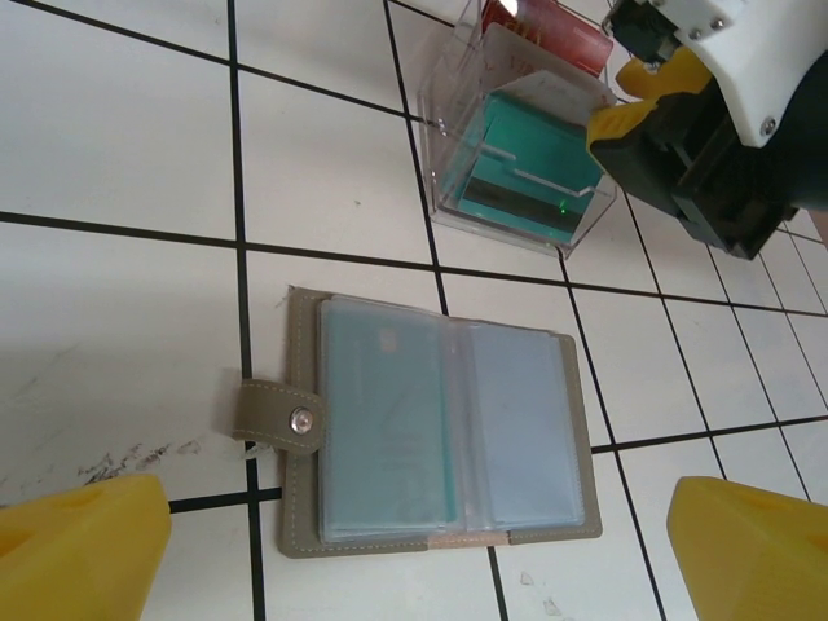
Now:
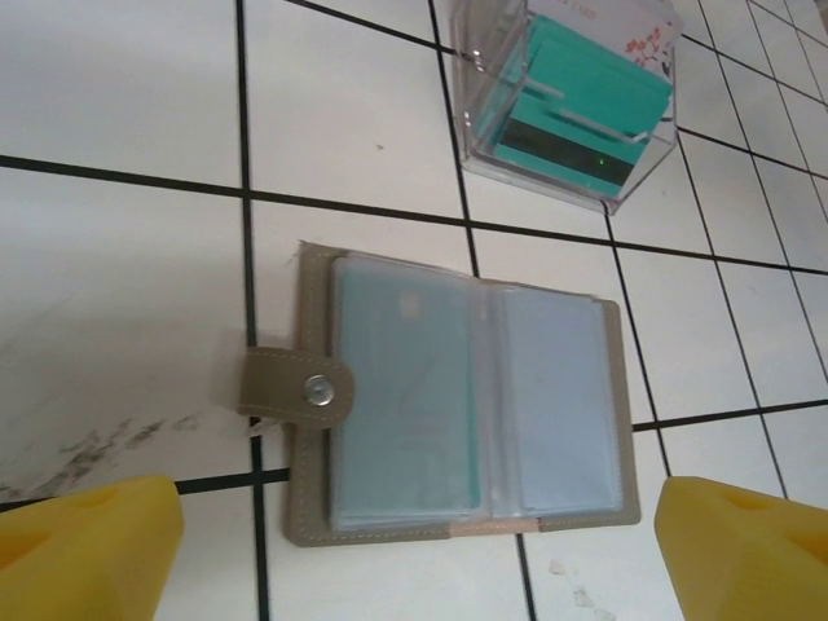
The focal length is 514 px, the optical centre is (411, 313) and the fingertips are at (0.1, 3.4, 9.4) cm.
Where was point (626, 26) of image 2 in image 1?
[567, 100]
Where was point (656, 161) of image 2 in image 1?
[601, 211]
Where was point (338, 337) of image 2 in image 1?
[324, 369]
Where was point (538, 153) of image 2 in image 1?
[499, 206]
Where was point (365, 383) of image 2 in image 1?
[349, 410]
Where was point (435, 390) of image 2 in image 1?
[411, 415]
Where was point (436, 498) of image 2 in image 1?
[416, 513]
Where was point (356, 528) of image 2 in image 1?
[344, 540]
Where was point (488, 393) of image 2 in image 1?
[459, 418]
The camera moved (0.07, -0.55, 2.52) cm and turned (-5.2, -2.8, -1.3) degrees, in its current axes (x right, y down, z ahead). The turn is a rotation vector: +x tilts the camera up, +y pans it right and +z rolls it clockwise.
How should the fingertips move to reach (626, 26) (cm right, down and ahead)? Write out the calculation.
Same point in image 1: (567, 100)
Lens distortion: small, but there's too little parallax to triangulate reliably
Depth ≈ 24.7 cm
Right of the camera ≈ 10.5 cm
Down from the camera ≈ -14.0 cm
Offset = (right, down, depth) - fingertips = (10.5, -14.0, 24.7) - (0.1, 3.4, 9.4) = (10.4, -17.4, 15.3) cm
Would the fingertips close on that exact spot? no
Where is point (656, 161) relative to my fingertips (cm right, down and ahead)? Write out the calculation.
Same point in image 1: (601, 211)
Lens distortion: small, but there's too little parallax to triangulate reliably
Depth ≈ 27.3 cm
Right of the camera ≈ 13.2 cm
Down from the camera ≈ -8.2 cm
Offset = (right, down, depth) - fingertips = (13.2, -8.2, 27.3) - (0.1, 3.4, 9.4) = (13.1, -11.6, 17.9) cm
Would the fingertips close on that exact spot? no
